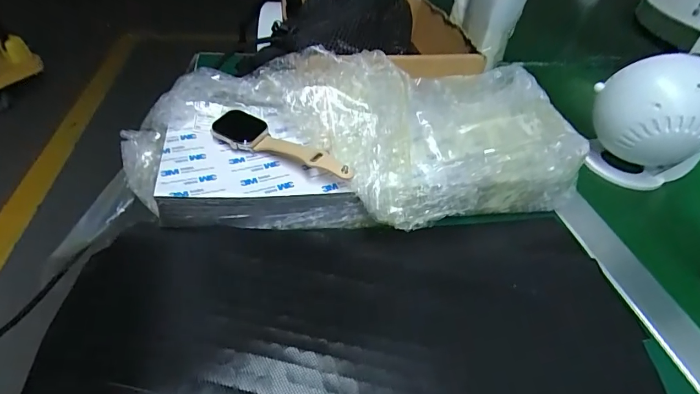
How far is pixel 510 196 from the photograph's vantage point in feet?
1.109

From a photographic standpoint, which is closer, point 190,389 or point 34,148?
point 190,389

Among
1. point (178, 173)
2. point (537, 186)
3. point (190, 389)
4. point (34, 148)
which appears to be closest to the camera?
point (190, 389)

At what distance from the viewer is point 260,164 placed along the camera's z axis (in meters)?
0.323

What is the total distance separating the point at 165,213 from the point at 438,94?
0.874 ft

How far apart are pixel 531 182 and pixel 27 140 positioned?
1935mm

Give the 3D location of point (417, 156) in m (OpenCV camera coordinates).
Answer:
(0.057, -0.035, 0.335)

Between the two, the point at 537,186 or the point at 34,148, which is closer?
the point at 537,186

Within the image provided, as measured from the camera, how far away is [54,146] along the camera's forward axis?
152.3cm

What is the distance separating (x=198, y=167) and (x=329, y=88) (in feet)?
0.423

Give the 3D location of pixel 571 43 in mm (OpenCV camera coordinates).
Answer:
(882, -611, 1587)

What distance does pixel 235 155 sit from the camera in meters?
0.327

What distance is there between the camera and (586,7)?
1.484 m

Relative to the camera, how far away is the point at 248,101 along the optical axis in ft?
1.210

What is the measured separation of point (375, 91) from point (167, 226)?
201 millimetres

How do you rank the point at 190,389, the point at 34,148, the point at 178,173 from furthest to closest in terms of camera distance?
the point at 34,148 → the point at 178,173 → the point at 190,389

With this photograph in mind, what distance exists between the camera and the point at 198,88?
360 millimetres

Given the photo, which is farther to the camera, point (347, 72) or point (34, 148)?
point (34, 148)

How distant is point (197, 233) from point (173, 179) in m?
0.046

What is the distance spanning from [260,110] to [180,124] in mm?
70

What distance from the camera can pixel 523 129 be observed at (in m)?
0.346

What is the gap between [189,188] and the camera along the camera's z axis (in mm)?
291

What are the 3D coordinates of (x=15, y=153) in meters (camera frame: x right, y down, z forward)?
(-1.307, -0.169, 1.557)
